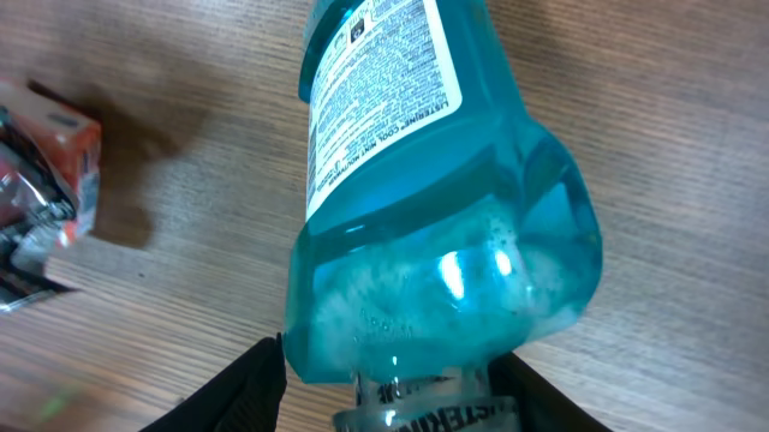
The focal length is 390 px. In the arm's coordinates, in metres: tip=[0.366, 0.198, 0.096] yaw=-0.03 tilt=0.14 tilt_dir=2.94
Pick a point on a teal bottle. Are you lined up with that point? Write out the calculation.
Teal bottle: pixel (447, 258)
Going straight down, the gripper lands at: (411, 201)
Offset right in the image ≈ 0.014 m
Offset up in the image ≈ 0.036 m, after correcting for the viewing angle (in raw pixels, the point is below the landing spot)
Image right, in the arm's axes = (cos(yaw), sin(yaw)) = (cos(-0.03), sin(-0.03)) = (1.000, -0.030)
Image up, in the arm's axes = (-sin(yaw), cos(yaw)) = (0.030, 1.000)
Move = offset right × image right + offset up × image up = 0.014 × (1.000, -0.030) + 0.036 × (0.030, 1.000) = (0.015, 0.036) m
New position = tip + move = (0.366, 0.198) + (0.015, 0.036) = (0.381, 0.234) m
Length of the move = √(0.015² + 0.036²) = 0.039 m
Lined up (within 0.02 m)? 0.039 ≥ 0.02, so no
